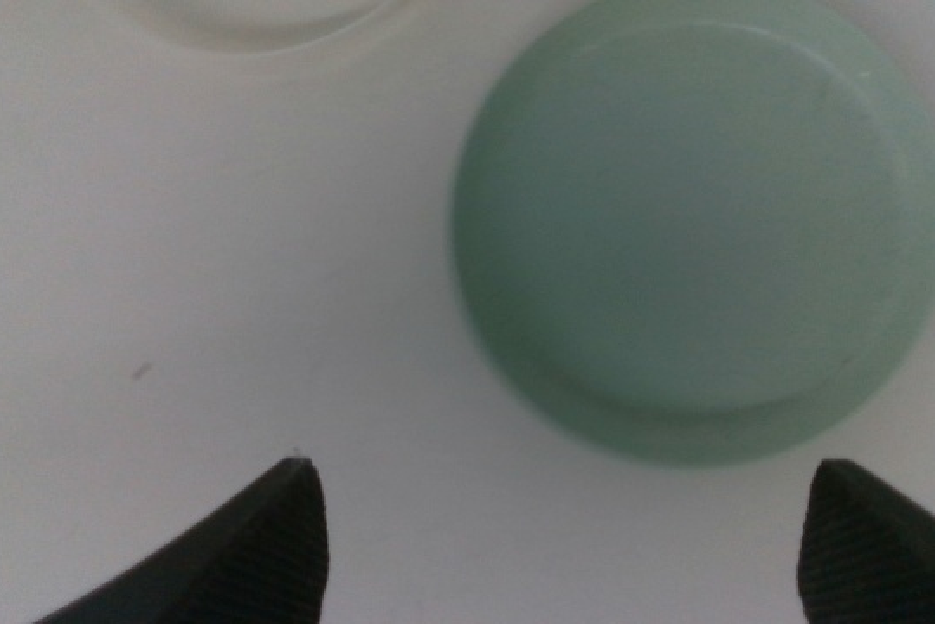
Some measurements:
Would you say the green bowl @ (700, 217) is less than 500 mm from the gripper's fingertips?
Yes
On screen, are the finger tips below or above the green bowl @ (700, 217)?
Below
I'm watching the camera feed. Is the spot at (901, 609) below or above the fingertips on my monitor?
Below
